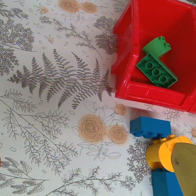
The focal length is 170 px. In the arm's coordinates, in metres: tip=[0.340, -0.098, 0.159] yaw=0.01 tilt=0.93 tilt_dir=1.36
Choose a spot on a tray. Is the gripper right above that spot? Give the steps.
Tray: at (147, 90)
Going straight down, the gripper lands at: (54, 164)
Gap right in the image ≈ 0.121 m
Gap up in the image ≈ 0.097 m
Image right, in the arm's axes = (cos(yaw), sin(yaw)) = (cos(0.01), sin(0.01)) = (1.000, 0.010)
Image up, in the arm's axes = (-sin(yaw), cos(yaw)) = (-0.010, 1.000)
Move = gap right × image right + gap up × image up = 0.121 × (1.000, 0.010) + 0.097 × (-0.010, 1.000) = (0.120, 0.098) m
New position = tip + move = (0.340, -0.098) + (0.120, 0.098) = (0.460, 0.000) m
Distance to move = √(0.120² + 0.098²) = 0.155 m
Lined up (within 0.02 m)? 0.155 ≥ 0.02, so no
